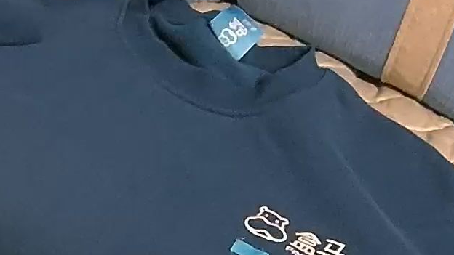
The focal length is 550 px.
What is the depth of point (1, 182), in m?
0.292
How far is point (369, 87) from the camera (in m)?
0.460
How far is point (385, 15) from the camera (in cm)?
42.5
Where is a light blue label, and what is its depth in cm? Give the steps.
Pixel: (236, 29)
Edges: (218, 13), (251, 48)
Apparent span = sqrt((251 - 218)^2 + (48 - 13)^2) = 48 px
True span ≈ 3.9 cm
Distance from the camera = focal length * true span / apparent span = 550 * 3.9 / 48 = 44.7 cm
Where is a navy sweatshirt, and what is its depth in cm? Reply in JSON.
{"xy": [62, 160], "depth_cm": 31.6}
